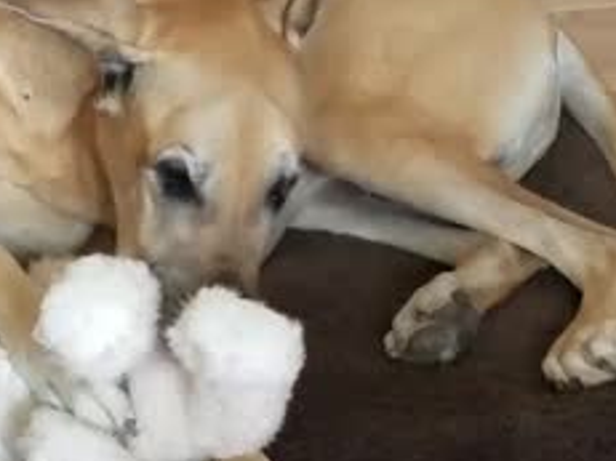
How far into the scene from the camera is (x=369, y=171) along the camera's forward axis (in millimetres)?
2411

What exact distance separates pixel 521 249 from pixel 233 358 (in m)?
0.66

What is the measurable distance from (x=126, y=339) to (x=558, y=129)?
1.04m

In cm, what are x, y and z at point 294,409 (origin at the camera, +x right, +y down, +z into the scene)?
(-1, 17, 217)

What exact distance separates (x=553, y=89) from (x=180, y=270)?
74 cm

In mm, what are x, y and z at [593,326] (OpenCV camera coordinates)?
(276, 93, 2257)

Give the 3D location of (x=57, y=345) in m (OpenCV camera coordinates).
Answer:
(-0.20, 0.09, 1.87)

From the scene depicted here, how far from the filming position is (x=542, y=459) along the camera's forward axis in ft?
6.81

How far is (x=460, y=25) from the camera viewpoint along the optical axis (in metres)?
2.55

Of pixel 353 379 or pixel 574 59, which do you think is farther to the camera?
pixel 574 59

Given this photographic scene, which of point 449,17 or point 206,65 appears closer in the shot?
point 206,65

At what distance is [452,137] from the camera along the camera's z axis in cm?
246

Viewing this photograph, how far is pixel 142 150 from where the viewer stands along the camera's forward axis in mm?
2056

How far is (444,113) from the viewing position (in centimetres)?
248

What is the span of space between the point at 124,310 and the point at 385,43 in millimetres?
739

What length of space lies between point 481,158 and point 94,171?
47cm

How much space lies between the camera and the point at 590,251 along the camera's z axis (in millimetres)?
2371

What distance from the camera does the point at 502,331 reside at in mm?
2348

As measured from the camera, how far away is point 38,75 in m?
2.22

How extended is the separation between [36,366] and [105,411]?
0.11 metres
